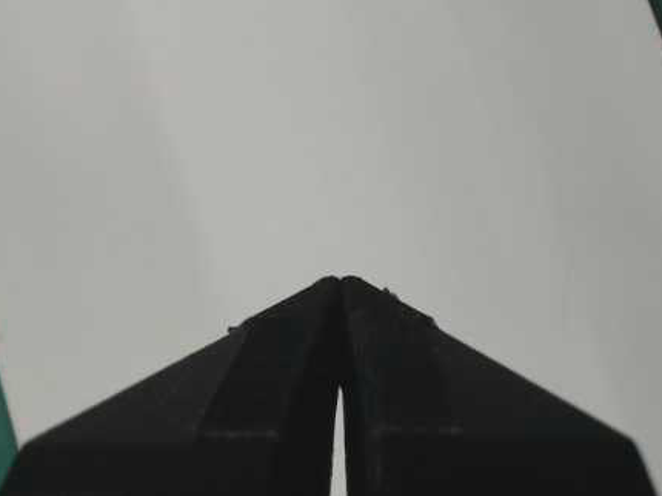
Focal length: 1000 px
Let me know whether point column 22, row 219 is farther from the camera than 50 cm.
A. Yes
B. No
B. No
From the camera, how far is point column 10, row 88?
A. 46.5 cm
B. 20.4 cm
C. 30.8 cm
C. 30.8 cm
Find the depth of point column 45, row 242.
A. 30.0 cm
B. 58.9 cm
A. 30.0 cm
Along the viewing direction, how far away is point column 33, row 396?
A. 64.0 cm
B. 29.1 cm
B. 29.1 cm
